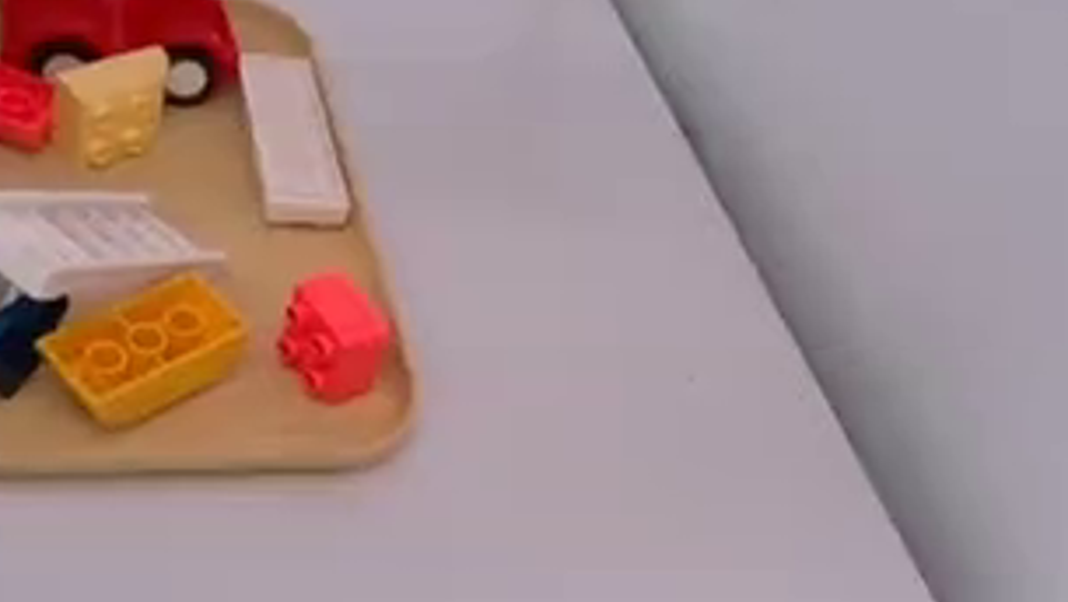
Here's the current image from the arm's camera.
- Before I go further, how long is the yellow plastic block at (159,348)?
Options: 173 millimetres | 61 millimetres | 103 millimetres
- 61 millimetres
